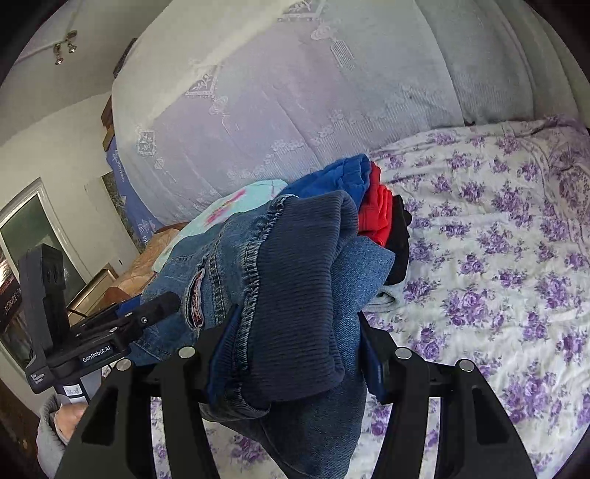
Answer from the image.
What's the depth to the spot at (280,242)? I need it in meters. 0.119 meters
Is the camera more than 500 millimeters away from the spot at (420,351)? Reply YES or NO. NO
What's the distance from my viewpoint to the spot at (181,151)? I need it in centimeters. 79.8 centimeters
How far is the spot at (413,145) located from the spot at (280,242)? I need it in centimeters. 50.9 centimeters
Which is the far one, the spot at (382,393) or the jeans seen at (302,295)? the jeans seen at (302,295)
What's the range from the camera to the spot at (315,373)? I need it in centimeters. 8.2 centimeters
